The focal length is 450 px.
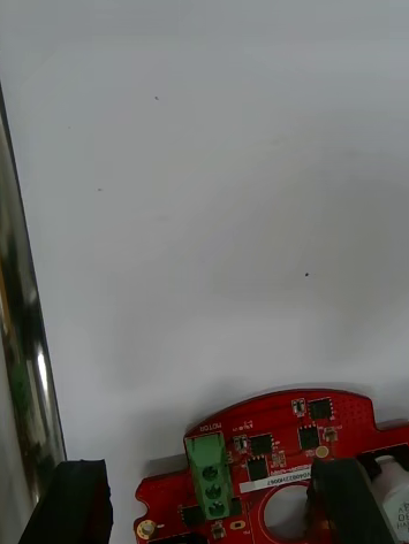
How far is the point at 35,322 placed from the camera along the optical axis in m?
0.114

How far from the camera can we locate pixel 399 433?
0.129 m

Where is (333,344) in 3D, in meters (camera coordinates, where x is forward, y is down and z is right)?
(0.123, 0.020, 0.035)

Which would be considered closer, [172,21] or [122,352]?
[172,21]

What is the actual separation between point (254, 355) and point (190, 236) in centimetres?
3.7

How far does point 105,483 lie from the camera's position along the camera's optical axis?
0.325ft

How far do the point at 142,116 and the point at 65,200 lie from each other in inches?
1.05

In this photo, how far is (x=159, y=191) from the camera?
0.107 m

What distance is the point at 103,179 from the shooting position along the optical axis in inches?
4.15

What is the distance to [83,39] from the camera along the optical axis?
0.096 metres

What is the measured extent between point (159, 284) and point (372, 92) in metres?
0.069

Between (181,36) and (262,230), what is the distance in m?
0.048

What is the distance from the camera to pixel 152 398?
12.4cm

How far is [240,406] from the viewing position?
0.411ft

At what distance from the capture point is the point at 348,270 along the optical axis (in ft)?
0.385

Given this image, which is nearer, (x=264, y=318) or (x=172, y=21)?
(x=172, y=21)

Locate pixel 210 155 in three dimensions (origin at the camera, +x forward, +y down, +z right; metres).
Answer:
(0.106, -0.027, 0.001)

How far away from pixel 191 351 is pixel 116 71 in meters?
0.071

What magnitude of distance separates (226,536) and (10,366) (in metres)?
0.078

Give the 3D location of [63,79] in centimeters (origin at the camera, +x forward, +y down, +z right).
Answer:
(9.8, -4.2, -3.1)
